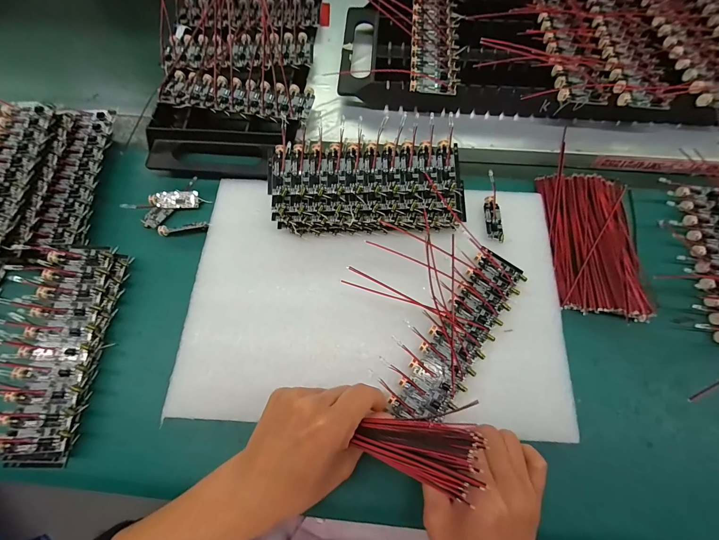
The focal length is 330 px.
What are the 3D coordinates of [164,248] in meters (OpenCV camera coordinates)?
(-0.187, -0.021, 0.316)

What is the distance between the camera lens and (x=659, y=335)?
28.2 cm

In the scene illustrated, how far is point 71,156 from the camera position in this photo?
32.5 centimetres

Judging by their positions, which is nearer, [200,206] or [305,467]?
[305,467]

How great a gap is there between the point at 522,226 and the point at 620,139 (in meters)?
0.15

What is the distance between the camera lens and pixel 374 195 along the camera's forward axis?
28.2cm

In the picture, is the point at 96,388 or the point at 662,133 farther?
the point at 662,133

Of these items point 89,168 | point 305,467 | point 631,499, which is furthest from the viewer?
point 89,168

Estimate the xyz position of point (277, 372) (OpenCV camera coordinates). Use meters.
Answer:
(-0.066, 0.082, 0.264)

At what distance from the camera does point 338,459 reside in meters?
0.20

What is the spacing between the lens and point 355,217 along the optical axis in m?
0.28

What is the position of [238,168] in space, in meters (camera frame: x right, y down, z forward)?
(-0.124, -0.104, 0.337)

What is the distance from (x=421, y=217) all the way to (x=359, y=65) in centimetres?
22.4

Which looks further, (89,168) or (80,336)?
(89,168)

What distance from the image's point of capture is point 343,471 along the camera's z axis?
0.21 meters

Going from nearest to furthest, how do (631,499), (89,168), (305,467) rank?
(305,467)
(631,499)
(89,168)

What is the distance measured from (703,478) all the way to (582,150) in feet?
0.96

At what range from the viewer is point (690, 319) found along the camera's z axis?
288 millimetres

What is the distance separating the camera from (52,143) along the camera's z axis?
1.042ft

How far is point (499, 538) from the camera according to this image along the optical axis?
181 mm

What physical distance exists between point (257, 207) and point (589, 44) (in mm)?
371

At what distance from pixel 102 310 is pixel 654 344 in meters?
0.47

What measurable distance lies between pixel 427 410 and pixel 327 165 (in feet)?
0.71
